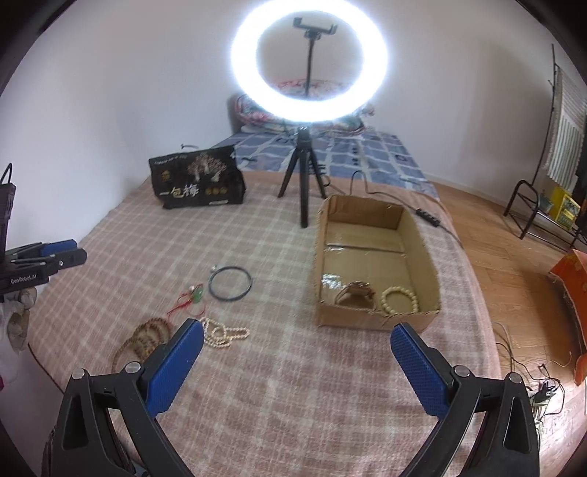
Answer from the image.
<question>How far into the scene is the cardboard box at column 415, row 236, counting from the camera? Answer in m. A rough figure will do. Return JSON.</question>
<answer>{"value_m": 0.36}</answer>
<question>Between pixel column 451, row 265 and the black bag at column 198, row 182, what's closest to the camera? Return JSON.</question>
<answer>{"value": "pixel column 451, row 265"}</answer>
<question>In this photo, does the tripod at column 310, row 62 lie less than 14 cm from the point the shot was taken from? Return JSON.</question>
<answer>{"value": false}</answer>
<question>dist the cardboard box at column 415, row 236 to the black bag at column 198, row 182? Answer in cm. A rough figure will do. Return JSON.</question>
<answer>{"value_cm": 49}</answer>
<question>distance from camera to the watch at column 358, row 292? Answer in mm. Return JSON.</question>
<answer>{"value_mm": 313}</answer>
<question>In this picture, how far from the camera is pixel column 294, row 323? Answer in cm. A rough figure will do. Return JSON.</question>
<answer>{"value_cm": 30}</answer>
